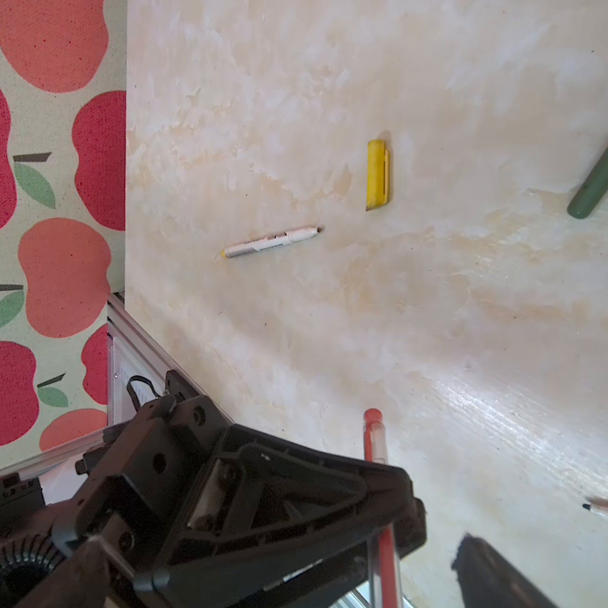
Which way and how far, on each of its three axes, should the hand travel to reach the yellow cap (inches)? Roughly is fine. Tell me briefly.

3 inches to the right, 2 inches up and 9 inches forward in the hand's frame.

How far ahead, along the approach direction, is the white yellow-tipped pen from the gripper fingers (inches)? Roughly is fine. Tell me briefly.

Something like 11 inches.

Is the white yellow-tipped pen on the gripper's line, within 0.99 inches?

Yes.

